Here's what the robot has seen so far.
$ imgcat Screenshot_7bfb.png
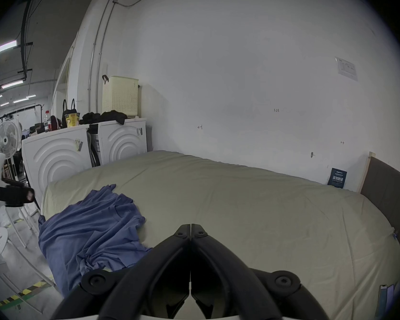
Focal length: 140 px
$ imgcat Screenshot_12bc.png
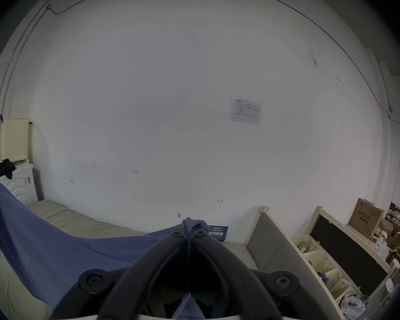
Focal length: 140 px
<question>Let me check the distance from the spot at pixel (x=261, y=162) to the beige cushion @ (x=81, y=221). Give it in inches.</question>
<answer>57.9 in or so.</answer>
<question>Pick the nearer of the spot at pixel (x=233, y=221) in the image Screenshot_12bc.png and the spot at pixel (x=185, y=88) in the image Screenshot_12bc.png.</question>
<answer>Closer: the spot at pixel (x=185, y=88) in the image Screenshot_12bc.png</answer>
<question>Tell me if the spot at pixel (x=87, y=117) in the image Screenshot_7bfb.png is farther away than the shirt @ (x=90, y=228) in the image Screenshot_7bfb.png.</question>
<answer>yes</answer>
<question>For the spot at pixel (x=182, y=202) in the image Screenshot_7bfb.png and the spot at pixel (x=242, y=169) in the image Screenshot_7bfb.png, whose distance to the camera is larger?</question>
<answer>The spot at pixel (x=242, y=169) in the image Screenshot_7bfb.png is further.</answer>
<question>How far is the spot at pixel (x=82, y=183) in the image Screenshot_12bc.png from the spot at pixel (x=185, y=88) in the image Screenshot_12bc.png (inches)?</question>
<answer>I'd say 42.9 in.</answer>
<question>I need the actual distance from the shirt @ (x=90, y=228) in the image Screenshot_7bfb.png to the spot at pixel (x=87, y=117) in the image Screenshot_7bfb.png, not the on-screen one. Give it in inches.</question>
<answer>Approximately 46.9 in.</answer>
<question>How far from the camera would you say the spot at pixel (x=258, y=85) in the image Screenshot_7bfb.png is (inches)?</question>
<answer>Maybe 36.0 in.</answer>
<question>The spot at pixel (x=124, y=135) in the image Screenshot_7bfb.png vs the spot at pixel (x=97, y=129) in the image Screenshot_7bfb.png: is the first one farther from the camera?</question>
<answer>yes</answer>
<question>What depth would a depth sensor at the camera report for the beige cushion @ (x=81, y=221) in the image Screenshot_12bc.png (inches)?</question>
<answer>Depth: 28.6 in.</answer>
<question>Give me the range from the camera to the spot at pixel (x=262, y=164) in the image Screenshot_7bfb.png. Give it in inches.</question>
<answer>It's roughly 41.3 in from the lens.</answer>
